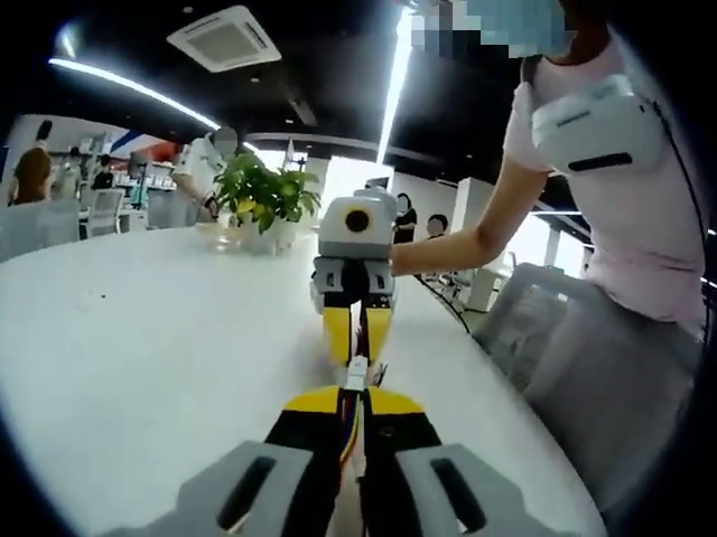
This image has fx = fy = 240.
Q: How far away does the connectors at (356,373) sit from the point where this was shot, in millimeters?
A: 134mm
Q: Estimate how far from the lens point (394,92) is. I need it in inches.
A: 81in
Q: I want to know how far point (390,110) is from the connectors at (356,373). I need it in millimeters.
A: 3392mm
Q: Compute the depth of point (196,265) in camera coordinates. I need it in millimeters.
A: 451mm
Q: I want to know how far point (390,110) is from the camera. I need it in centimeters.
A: 257cm
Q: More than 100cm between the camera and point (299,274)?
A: no
